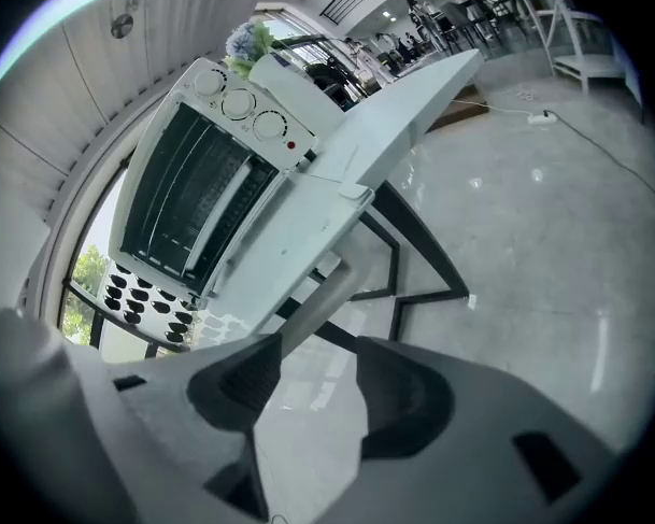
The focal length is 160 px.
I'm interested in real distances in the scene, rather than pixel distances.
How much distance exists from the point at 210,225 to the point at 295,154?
0.653 feet

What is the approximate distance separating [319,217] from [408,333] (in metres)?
0.77

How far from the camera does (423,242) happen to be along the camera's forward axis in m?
0.35

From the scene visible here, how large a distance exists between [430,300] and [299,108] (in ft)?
2.68

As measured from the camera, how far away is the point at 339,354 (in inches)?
35.53

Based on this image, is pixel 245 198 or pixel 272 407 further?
pixel 272 407

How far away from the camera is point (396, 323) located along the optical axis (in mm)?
710

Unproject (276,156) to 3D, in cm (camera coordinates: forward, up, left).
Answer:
(22.8, 17.1, 8.1)

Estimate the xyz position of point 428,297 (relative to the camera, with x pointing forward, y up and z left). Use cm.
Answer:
(65.4, -15.8, -44.8)

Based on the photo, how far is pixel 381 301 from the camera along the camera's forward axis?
0.87m

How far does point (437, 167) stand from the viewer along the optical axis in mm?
993

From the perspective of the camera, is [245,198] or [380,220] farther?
[380,220]

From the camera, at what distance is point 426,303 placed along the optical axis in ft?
2.23

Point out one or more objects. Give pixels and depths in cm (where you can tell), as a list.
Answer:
- oven [216,166]: 22.4 cm
- grey door handle [317,299]

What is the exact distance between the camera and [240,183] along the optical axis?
245 mm

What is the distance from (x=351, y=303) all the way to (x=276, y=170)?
0.91 meters

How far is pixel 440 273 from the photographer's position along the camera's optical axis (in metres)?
0.45

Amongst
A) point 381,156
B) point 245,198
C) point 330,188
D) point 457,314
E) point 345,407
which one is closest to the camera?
point 381,156
